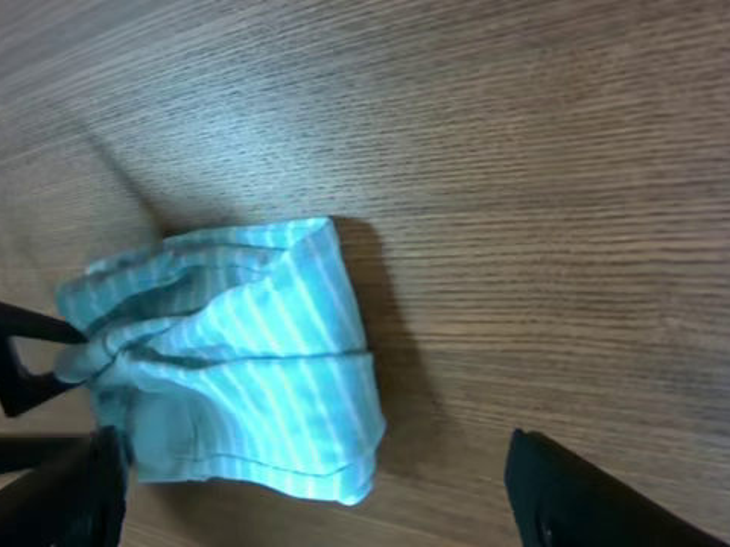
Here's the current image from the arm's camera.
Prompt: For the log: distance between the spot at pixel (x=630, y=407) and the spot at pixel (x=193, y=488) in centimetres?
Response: 22.1 cm.

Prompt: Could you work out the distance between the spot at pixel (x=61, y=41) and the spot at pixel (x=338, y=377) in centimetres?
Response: 22.2 cm.

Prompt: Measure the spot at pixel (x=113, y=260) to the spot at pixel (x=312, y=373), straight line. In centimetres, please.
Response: 13.5 cm.

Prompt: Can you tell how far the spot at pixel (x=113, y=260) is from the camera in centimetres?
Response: 24.8 cm.

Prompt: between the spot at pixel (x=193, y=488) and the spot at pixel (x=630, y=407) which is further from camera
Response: The spot at pixel (x=193, y=488).

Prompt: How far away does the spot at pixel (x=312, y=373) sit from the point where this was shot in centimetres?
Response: 18.8 cm.

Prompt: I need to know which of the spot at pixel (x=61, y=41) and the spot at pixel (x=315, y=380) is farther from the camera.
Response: The spot at pixel (x=61, y=41).

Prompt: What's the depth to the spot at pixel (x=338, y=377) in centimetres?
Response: 18.8 cm.

